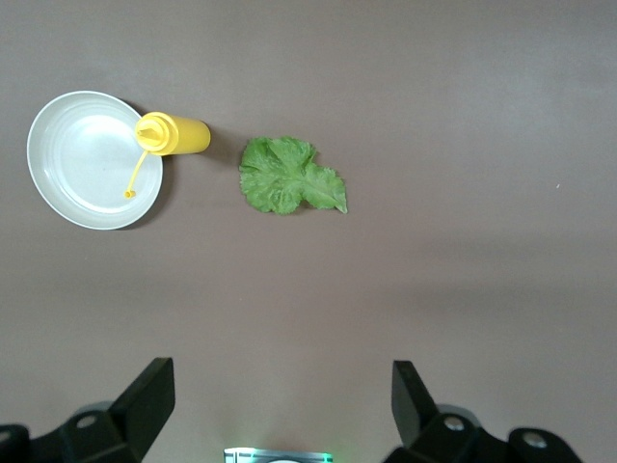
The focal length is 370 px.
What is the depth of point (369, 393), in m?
0.64
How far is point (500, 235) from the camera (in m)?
0.56
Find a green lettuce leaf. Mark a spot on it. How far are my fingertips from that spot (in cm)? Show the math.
Where the fingertips would meet: pixel (286, 369), depth ≈ 16.4 cm
Green lettuce leaf: pixel (281, 177), depth ≈ 54.7 cm
Forward = object depth - fingertip depth = 54.7 - 16.4 = 38.3 cm
Right of the fingertips ≈ -3.1 cm
Down from the fingertips ≈ -14.0 cm
Distance = √(forward² + right² + down²) = √(38.3² + (-3.1)² + (-14.0)²) = 40.9 cm
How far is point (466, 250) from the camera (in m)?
0.57
